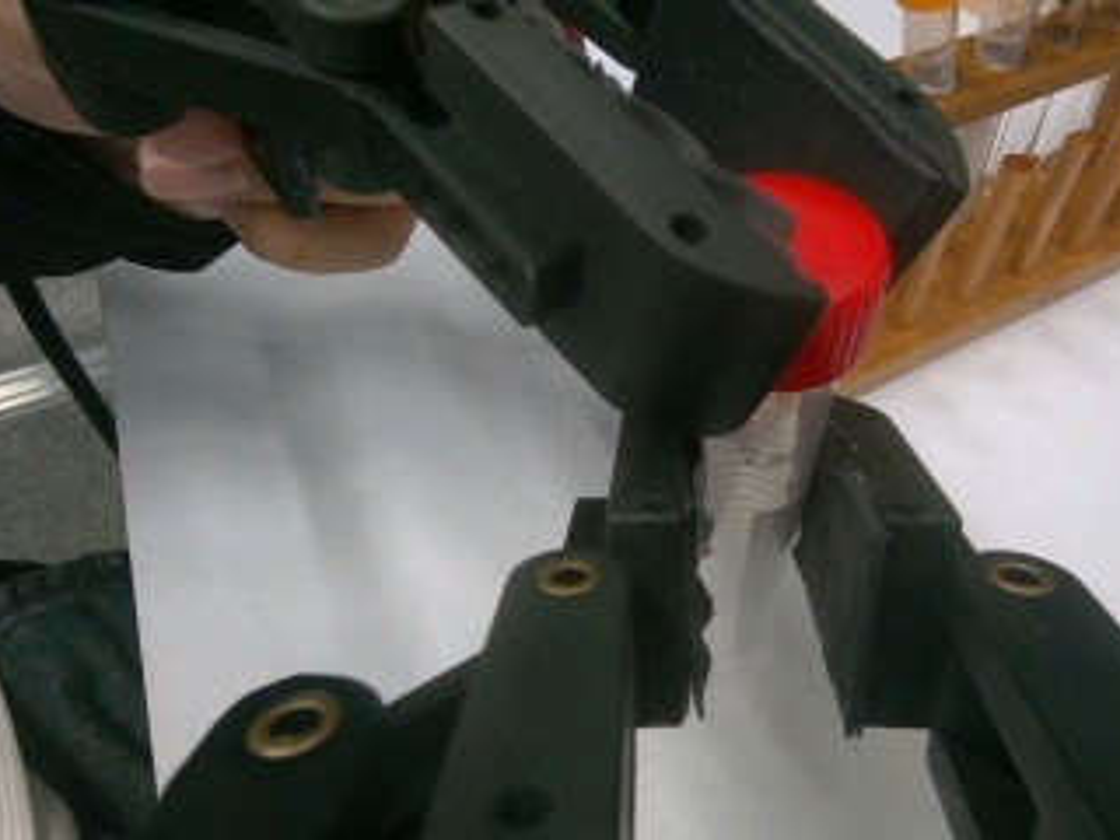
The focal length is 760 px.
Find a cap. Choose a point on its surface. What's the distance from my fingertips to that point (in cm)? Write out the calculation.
Where the fingertips would meet: at (734, 463), depth ≈ 11.2 cm
Cap: at (834, 295), depth ≈ 7.0 cm
Ahead = object depth − fingertip depth = 7.0 − 11.2 = -4.2 cm
Right of the fingertips ≈ 0.6 cm
Down from the fingertips ≈ -1.8 cm
Straight-line distance = √(ahead² + right² + down²) = √((-4.2)² + 0.6² + (-1.8)²) = 4.6 cm
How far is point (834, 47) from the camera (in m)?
0.08
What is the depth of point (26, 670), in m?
0.26
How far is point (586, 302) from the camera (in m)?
0.07
